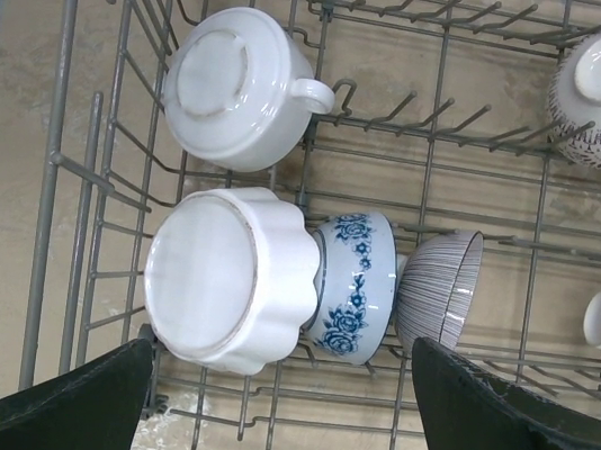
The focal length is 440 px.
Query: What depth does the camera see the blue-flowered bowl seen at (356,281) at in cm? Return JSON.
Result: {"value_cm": 28.1}
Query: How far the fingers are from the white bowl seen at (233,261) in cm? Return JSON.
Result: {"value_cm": 14.1}
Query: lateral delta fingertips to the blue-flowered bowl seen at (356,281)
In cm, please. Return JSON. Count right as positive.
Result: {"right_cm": 4.2}
